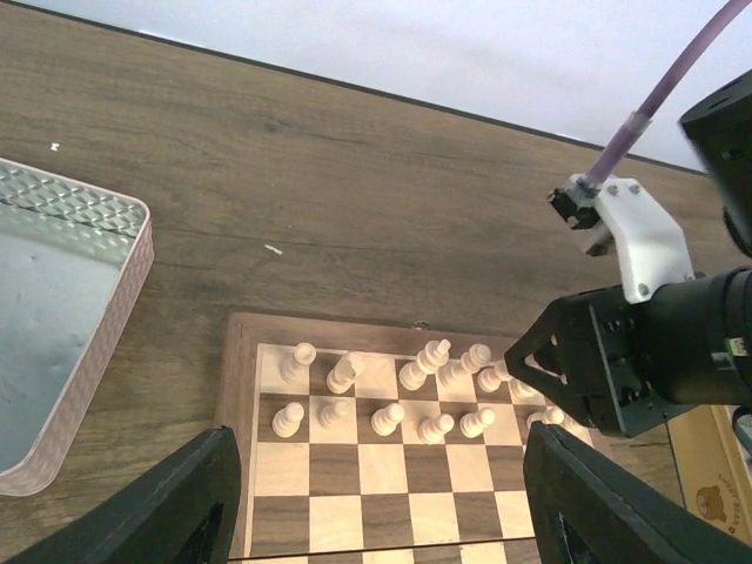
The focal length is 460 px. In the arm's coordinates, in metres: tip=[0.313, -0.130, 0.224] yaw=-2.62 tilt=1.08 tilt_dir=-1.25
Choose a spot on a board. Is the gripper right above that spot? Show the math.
Board: at (343, 488)
Spot straight below the gripper: (260, 545)
Gap right in the image ≈ 0.044 m
Gap up in the image ≈ 0.031 m
Image right, in the arm's axes = (cos(yaw), sin(yaw)) = (cos(-2.62), sin(-2.62)) = (-0.867, -0.498)
Image up, in the arm's axes = (-sin(yaw), cos(yaw)) = (0.498, -0.867)
Move = gap right × image right + gap up × image up = 0.044 × (-0.867, -0.498) + 0.031 × (0.498, -0.867) = (-0.023, -0.049) m
Target = tip + move = (0.313, -0.130) + (-0.023, -0.049) = (0.290, -0.179) m
Length of the move = √((-0.023)² + (-0.049)²) = 0.054 m
Lined up (within 0.02 m)? 0.054 ≥ 0.02, so no
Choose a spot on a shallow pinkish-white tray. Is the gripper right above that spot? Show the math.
Shallow pinkish-white tray: at (76, 252)
Spot straight below the gripper: (260, 545)
Gap right in the image ≈ -0.145 m
Gap up in the image ≈ 0.171 m
Image right, in the arm's axes = (cos(yaw), sin(yaw)) = (cos(-2.62), sin(-2.62)) = (-0.867, -0.498)
Image up, in the arm's axes = (-sin(yaw), cos(yaw)) = (0.498, -0.867)
Move = gap right × image right + gap up × image up = -0.145 × (-0.867, -0.498) + 0.171 × (0.498, -0.867) = (0.211, -0.076) m
Target = tip + move = (0.313, -0.130) + (0.211, -0.076) = (0.524, -0.206) m
Length of the move = √(0.211² + (-0.076)²) = 0.224 m
Lined up (within 0.02 m)? 0.224 ≥ 0.02, so no
